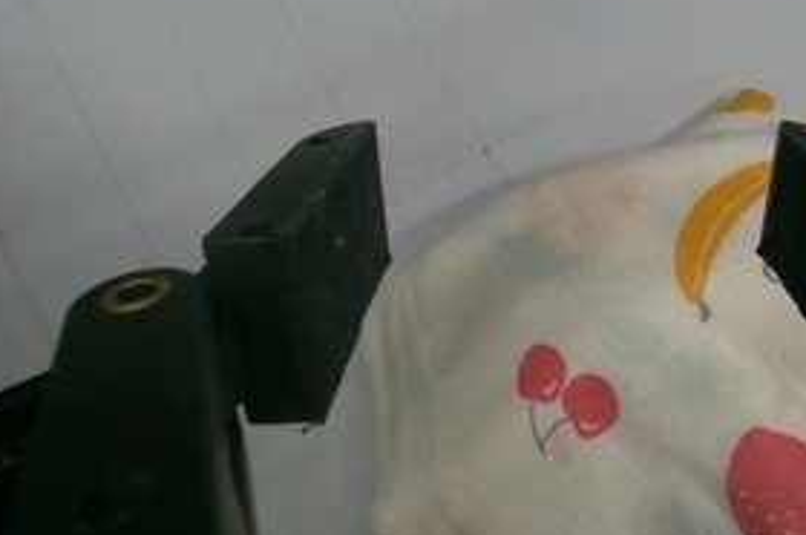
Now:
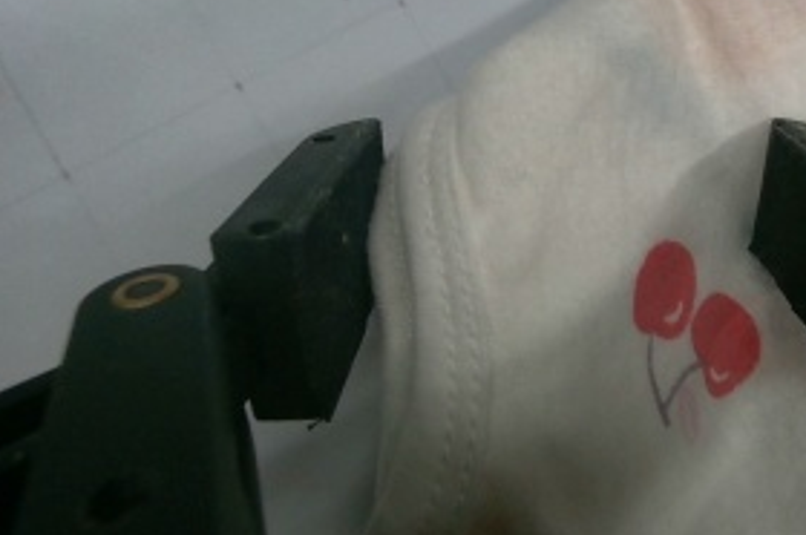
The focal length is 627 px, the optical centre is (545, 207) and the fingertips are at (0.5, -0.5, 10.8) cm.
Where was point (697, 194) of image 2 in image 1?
[565, 315]
